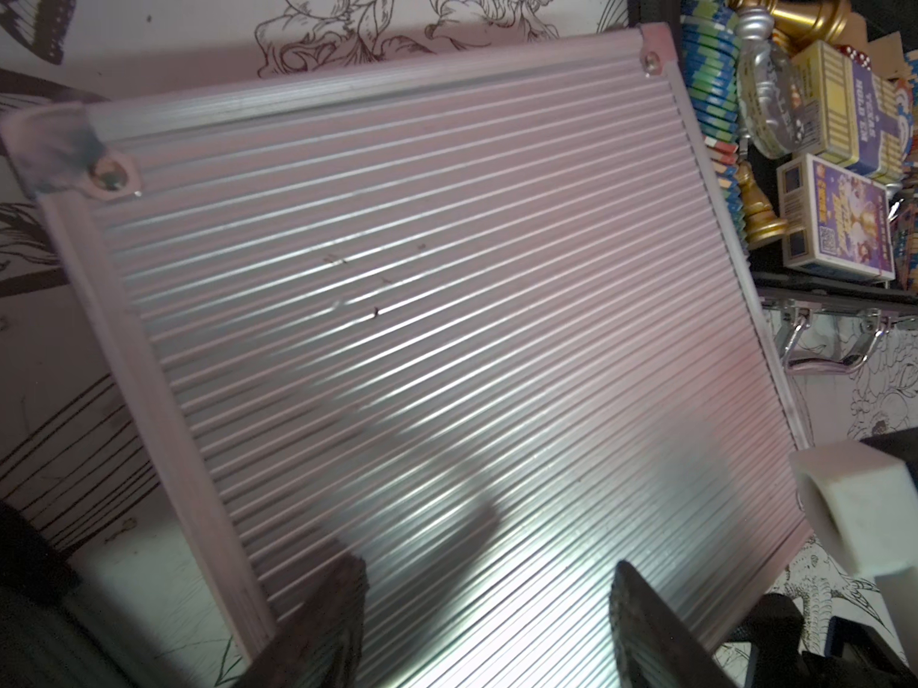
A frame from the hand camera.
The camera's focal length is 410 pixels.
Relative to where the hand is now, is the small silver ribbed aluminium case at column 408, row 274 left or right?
Easy: left.

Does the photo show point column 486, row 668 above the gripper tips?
No.

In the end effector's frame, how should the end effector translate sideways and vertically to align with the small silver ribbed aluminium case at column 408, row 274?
Aligning the claw with the small silver ribbed aluminium case at column 408, row 274 in the gripper frame takes 2 centimeters to the left and 6 centimeters up.

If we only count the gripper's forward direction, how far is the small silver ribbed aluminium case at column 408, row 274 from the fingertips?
The small silver ribbed aluminium case at column 408, row 274 is 5 centimeters ahead.

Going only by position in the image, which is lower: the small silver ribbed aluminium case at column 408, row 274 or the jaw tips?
The jaw tips are lower in the image.

